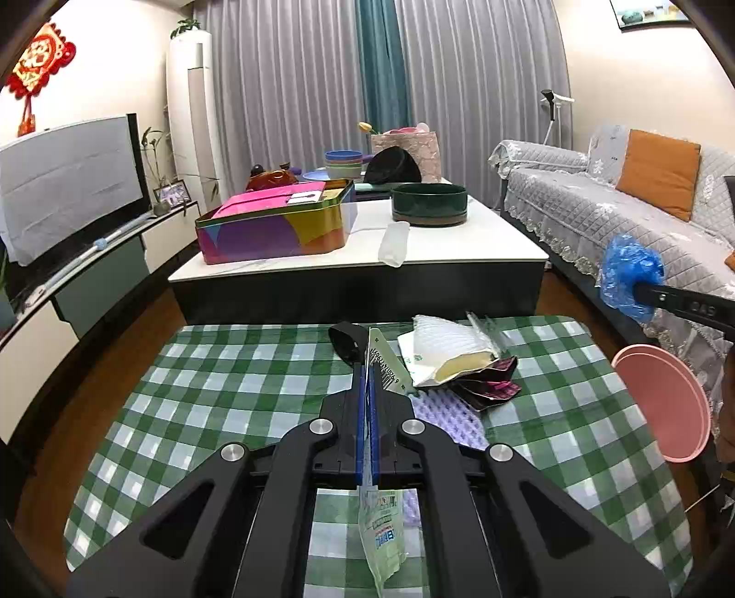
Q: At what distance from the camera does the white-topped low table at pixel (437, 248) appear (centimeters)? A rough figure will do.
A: 39 centimeters.
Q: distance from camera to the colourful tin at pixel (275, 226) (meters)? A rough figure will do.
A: 0.38 meters.
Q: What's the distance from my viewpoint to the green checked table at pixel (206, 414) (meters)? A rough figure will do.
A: 0.28 meters.
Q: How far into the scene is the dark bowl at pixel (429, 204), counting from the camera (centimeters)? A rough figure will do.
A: 45 centimeters.
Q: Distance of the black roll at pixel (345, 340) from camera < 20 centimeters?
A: No.
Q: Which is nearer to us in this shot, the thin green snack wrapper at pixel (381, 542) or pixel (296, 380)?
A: The thin green snack wrapper at pixel (381, 542).
